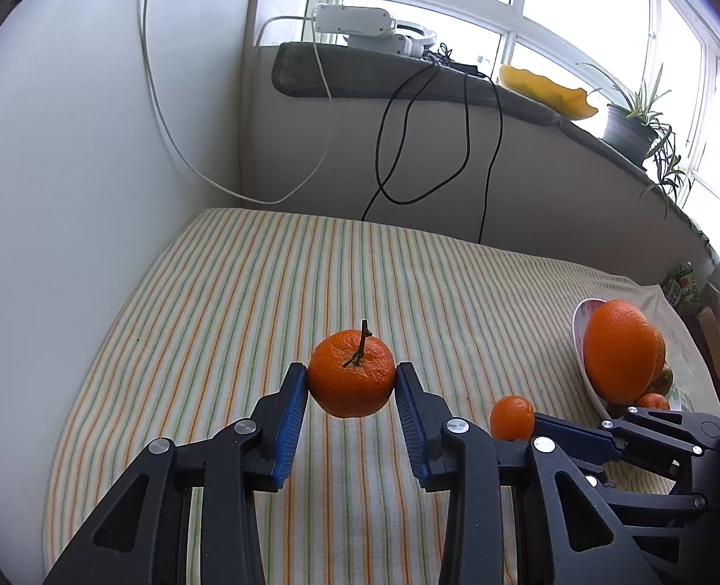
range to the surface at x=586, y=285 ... 0.310 metres.
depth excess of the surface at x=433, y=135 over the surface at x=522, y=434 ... 0.237 metres.
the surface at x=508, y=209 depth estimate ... 0.440 metres.
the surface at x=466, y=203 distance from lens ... 0.432 metres.
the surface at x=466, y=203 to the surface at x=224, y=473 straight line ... 0.465 metres.
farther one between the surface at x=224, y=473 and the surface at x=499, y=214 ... The surface at x=499, y=214.
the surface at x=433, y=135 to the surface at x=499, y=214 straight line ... 0.184 metres.
